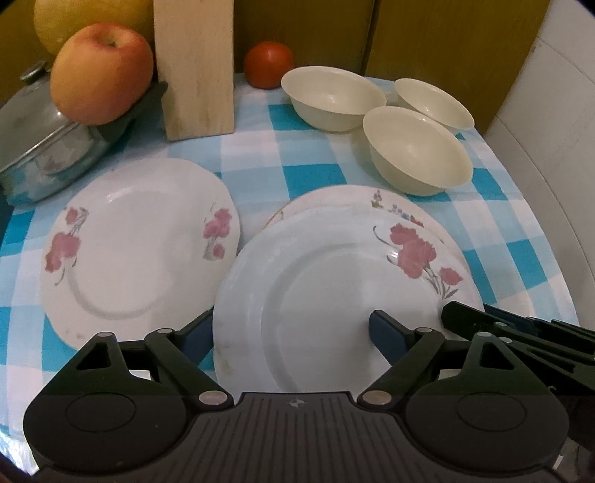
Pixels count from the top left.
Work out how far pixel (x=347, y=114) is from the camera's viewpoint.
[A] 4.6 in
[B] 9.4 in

[B] 9.4 in

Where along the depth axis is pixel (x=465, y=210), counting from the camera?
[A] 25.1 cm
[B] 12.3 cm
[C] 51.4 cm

[A] 25.1 cm

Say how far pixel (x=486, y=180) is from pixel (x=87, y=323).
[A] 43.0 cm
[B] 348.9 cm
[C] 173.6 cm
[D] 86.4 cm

[A] 43.0 cm

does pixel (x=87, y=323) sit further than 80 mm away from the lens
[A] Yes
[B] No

[A] Yes

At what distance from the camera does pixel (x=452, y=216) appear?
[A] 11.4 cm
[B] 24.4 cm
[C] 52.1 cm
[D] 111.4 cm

[B] 24.4 cm

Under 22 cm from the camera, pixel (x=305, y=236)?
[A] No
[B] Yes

[B] Yes

